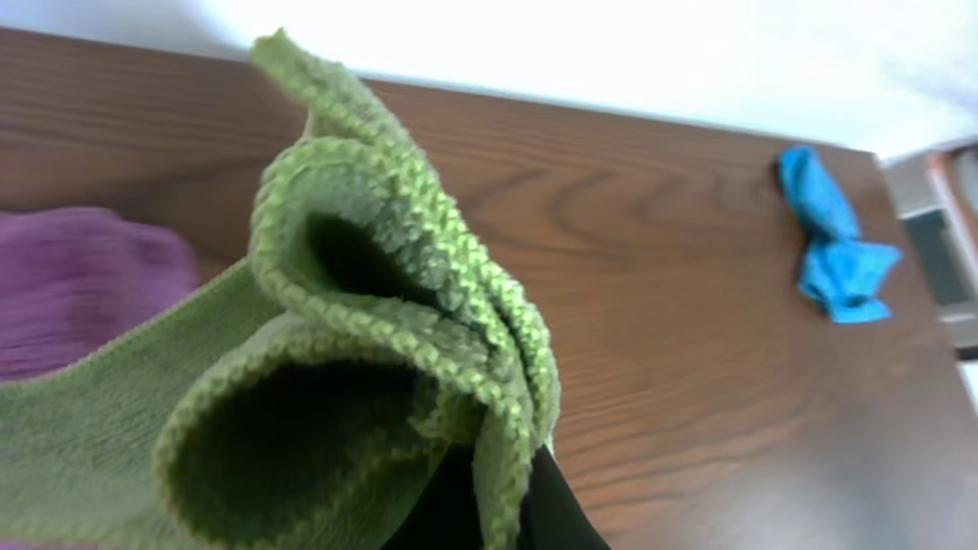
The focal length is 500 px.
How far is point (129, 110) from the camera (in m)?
0.266
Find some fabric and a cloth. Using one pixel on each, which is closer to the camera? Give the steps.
Fabric: pixel (97, 269), depth ~ 21.3 cm
Cloth: pixel (847, 265), depth ~ 61.1 cm
Depths: 21.3 < 61.1
Closer: fabric
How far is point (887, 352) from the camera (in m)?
0.673
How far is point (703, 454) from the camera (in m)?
0.425
